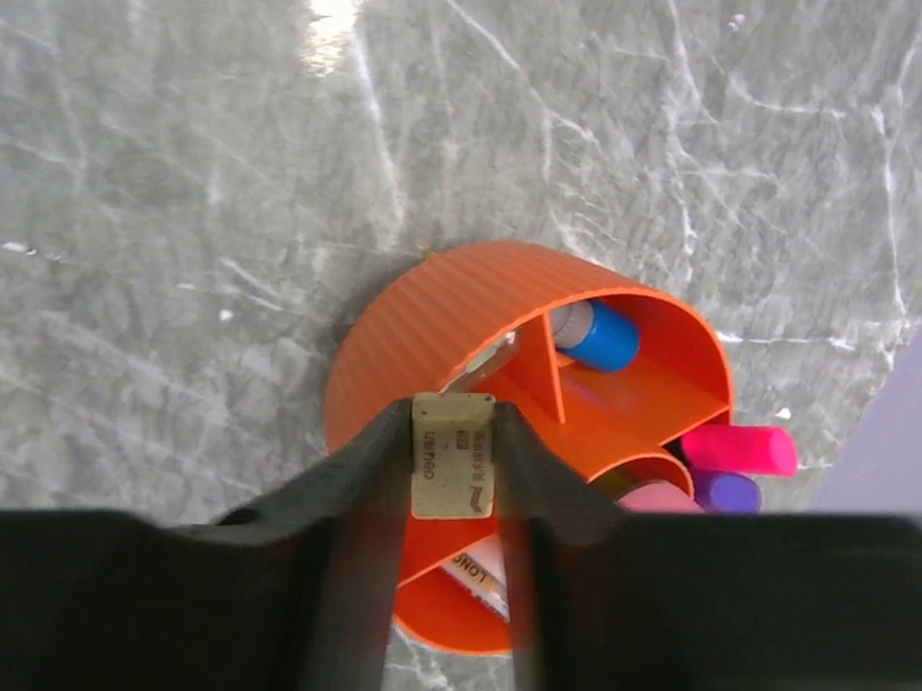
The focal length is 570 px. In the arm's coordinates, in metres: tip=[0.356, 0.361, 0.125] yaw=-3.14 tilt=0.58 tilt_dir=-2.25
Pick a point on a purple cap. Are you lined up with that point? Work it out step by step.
Purple cap: at (725, 493)
Where the gripper would land: (451, 412)
Error right in the image ~ 0.093 m
Error up in the image ~ -0.047 m
Image right, in the arm's axes = (cos(yaw), sin(yaw)) = (cos(-3.14), sin(-3.14)) = (-1.000, -0.002)
Image up, in the arm's axes = (-sin(yaw), cos(yaw)) = (0.002, -1.000)
Move = error right * image right + error up * image up = 0.093 * (-1.000, -0.002) + (-0.047) * (0.002, -1.000) = (-0.093, 0.047) m
Goal = tip + move = (0.356, 0.361) + (-0.093, 0.047) = (0.263, 0.408) m
Length of the move = sqrt((-0.093)**2 + 0.047**2) = 0.104 m
Lined up (within 0.02 m)? 0.104 >= 0.02, so no
